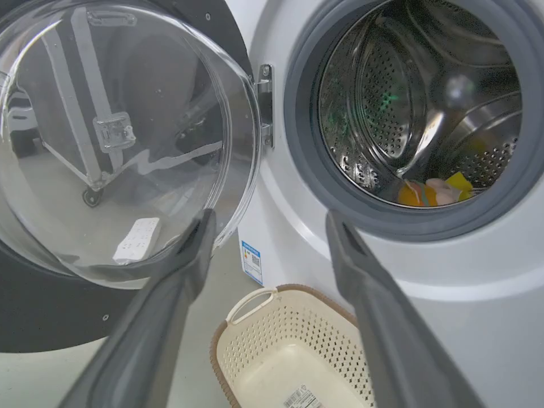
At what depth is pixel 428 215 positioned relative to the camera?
0.383m

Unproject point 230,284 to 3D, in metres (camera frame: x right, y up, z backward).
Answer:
(-0.115, -0.221, -0.761)

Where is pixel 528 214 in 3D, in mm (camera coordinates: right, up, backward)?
(267, -11, -286)

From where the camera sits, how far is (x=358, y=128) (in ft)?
2.511

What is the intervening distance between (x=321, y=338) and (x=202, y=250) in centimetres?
55.2

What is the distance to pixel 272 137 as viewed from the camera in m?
0.502

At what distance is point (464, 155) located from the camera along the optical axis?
63.4cm

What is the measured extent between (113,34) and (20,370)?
71.3 cm

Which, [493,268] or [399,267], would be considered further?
[399,267]

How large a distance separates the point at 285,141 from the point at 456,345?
39.7 cm

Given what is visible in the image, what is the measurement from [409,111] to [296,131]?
379 mm

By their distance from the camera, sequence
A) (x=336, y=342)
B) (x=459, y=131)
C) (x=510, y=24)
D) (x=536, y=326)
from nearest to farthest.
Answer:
(x=510, y=24) < (x=536, y=326) < (x=336, y=342) < (x=459, y=131)

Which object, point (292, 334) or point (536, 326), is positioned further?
point (292, 334)

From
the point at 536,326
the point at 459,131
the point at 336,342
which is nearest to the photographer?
the point at 536,326

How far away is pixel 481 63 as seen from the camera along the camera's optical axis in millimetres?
544

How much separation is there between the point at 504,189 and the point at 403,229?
13.3 centimetres

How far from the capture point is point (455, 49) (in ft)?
1.831

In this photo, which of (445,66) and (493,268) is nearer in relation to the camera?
(493,268)

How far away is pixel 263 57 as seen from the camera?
17.78 inches

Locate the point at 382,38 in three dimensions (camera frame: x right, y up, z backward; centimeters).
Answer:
(25.8, 38.9, -64.6)

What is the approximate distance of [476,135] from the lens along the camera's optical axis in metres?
0.601

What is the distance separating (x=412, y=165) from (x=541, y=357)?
50.6cm

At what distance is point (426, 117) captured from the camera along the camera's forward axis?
2.157 ft
